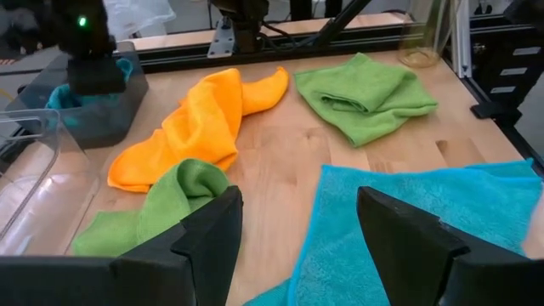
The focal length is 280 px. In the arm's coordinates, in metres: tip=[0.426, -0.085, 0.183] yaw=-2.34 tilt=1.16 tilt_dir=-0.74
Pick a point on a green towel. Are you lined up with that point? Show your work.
Green towel: pixel (365, 94)
Spot straight below the gripper: below the picture
Offset right in the picture ≈ 0.114 m
Offset up in the picture ≈ 0.286 m
Picture right, in the arm's axes = (cos(yaw), sin(yaw)) = (cos(-2.34), sin(-2.34)) = (-0.696, -0.718)
Picture up, in the arm's axes = (-sin(yaw), cos(yaw)) = (0.718, -0.696)
Move = offset right * picture right + offset up * picture up = 0.114 * (-0.696, -0.718) + 0.286 * (0.718, -0.696) = (0.126, -0.281) m
New position = tip + move = (0.426, -0.085) + (0.126, -0.281) = (0.552, -0.366) m
Distance to move = sqrt(0.126^2 + (-0.281)^2) = 0.308 m
Lined up (within 0.02 m)? 0.308 >= 0.02, so no
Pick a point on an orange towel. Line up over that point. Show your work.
Orange towel: pixel (197, 135)
Spot straight below the gripper: below the picture
Offset right in the picture ≈ -0.111 m
Offset up in the picture ≈ 0.190 m
Picture right, in the arm's axes = (cos(yaw), sin(yaw)) = (cos(-2.34), sin(-2.34)) = (-0.696, -0.718)
Picture up, in the arm's axes = (-sin(yaw), cos(yaw)) = (0.718, -0.696)
Move = offset right * picture right + offset up * picture up = -0.111 * (-0.696, -0.718) + 0.190 * (0.718, -0.696) = (0.214, -0.053) m
New position = tip + move = (0.426, -0.085) + (0.214, -0.053) = (0.640, -0.138) m
Distance to move = sqrt(0.214^2 + (-0.053)^2) = 0.220 m
Lined up already (within 0.02 m)? 0.220 >= 0.02, so no
